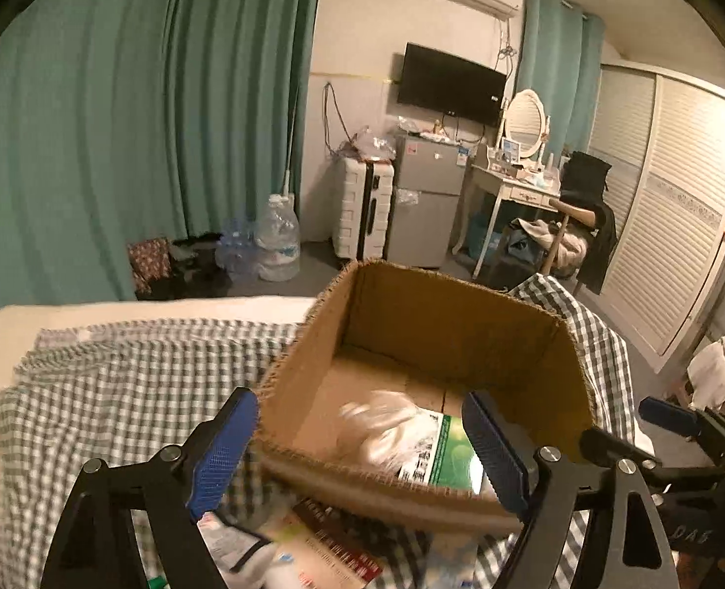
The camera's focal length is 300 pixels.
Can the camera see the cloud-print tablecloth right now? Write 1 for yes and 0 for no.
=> 0
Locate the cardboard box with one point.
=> [469, 318]
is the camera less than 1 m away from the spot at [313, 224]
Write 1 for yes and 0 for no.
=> 0
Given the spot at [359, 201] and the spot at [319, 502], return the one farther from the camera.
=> The spot at [359, 201]
